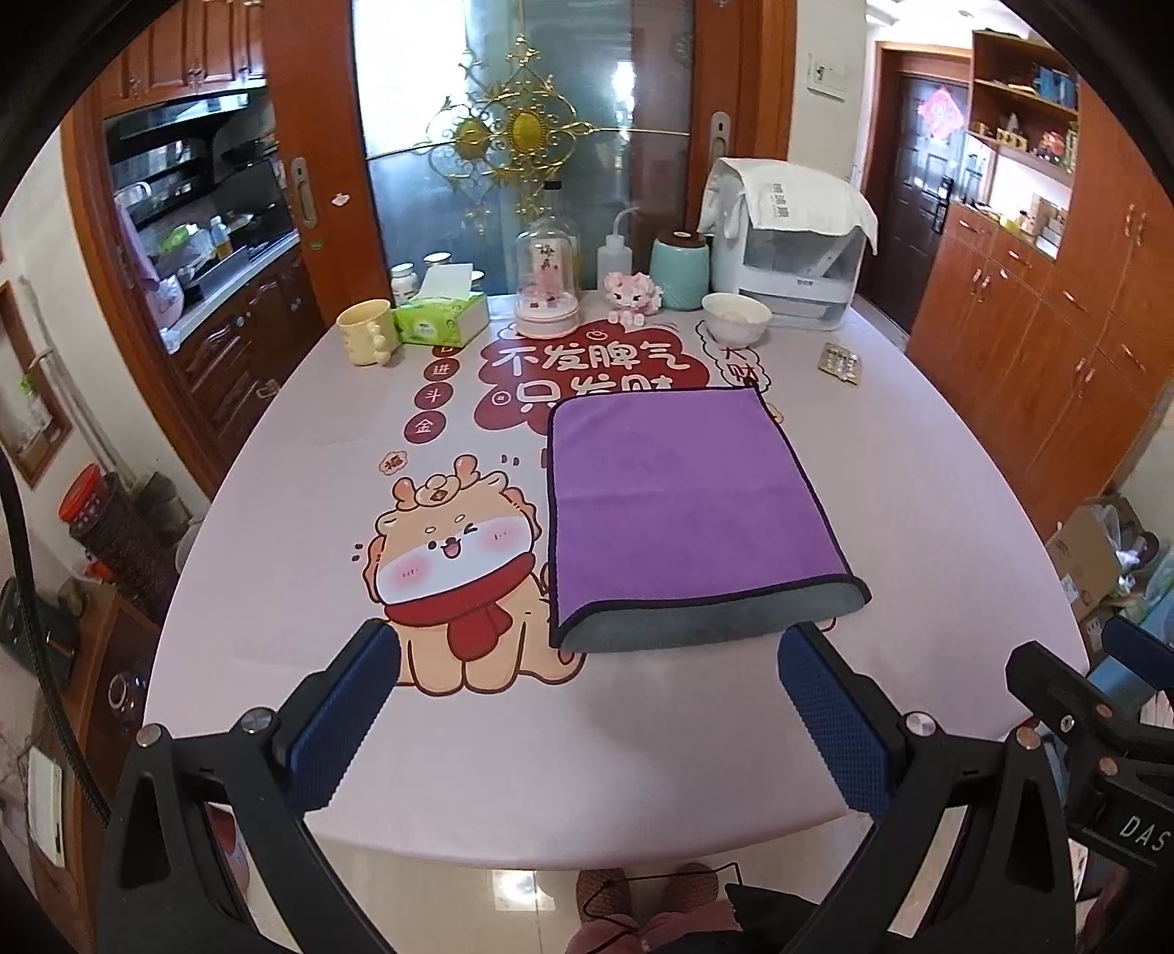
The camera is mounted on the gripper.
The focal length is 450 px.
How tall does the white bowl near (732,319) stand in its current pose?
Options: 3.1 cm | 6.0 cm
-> 6.0 cm
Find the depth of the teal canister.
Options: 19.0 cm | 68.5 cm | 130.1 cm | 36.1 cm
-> 68.5 cm
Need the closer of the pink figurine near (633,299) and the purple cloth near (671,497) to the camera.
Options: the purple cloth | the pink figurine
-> the purple cloth
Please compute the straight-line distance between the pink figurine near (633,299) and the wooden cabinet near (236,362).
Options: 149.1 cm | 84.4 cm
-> 149.1 cm
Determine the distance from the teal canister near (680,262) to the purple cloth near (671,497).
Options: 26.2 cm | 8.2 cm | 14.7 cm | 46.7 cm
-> 46.7 cm
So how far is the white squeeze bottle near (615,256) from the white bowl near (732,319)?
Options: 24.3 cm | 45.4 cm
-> 24.3 cm
